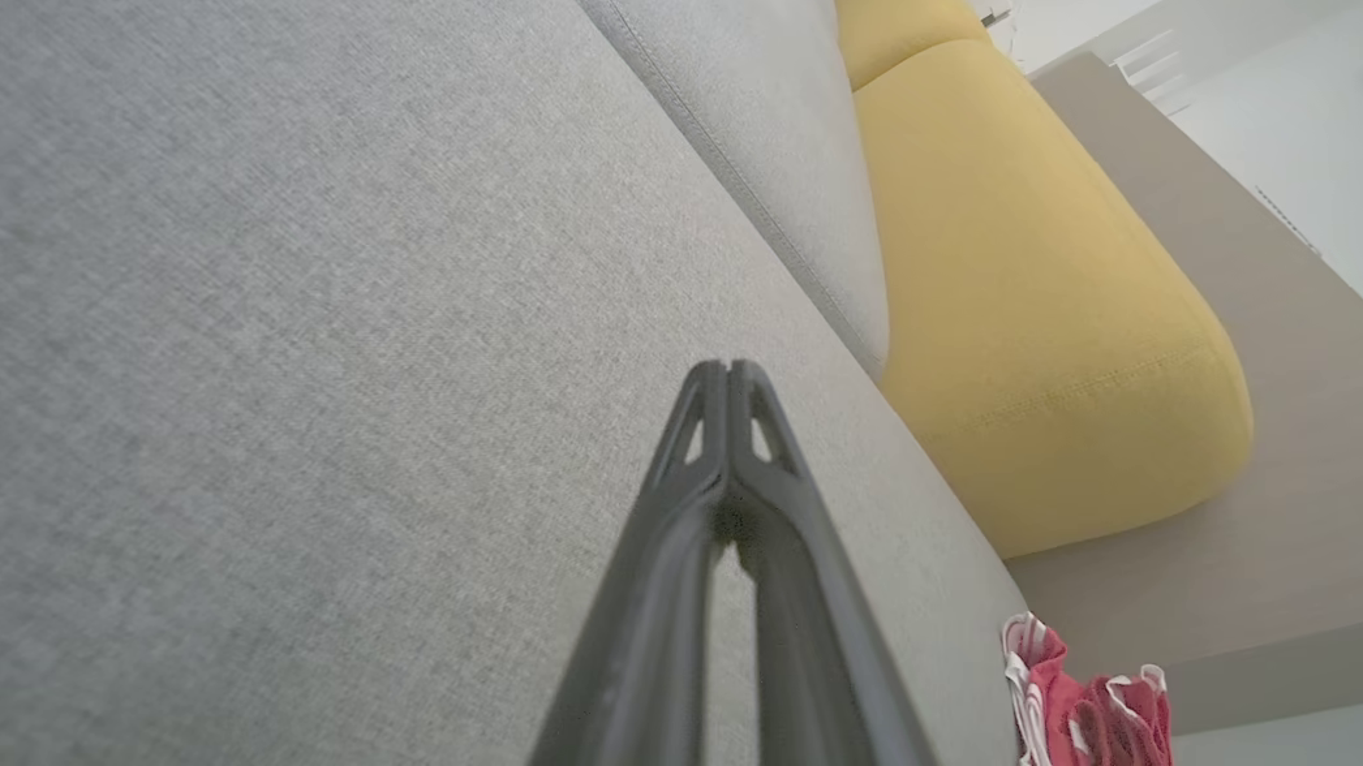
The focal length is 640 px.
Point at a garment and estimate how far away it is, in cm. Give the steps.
Pixel: (1082, 714)
Opposite edges: (1011, 689), (1166, 689)
Span in pixels = 1166 - 1011 = 155 px
Actual span ~ 10.1 cm
Depth = focal length * actual span / span in pixels = 640 * 10.1 / 155 = 41.7 cm
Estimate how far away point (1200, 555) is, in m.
0.75
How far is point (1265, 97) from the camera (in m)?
1.57
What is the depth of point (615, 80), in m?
0.36
